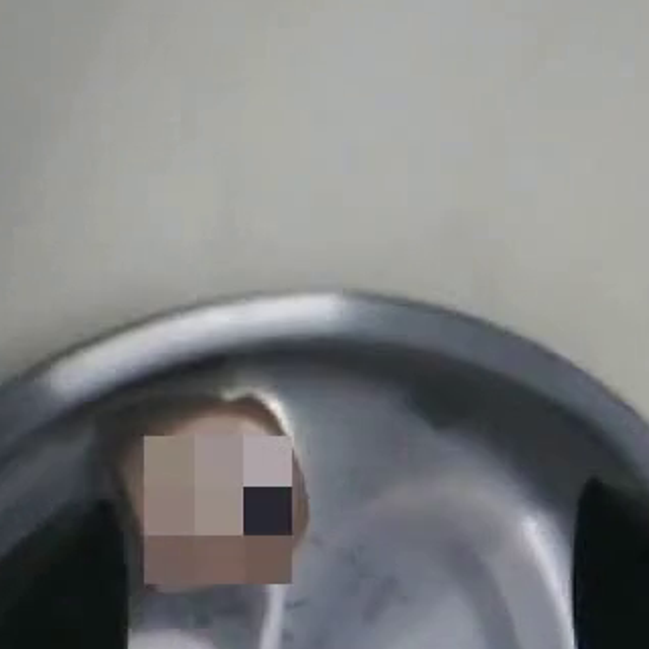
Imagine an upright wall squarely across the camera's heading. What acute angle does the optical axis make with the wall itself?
19°
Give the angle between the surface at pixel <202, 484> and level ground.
11°
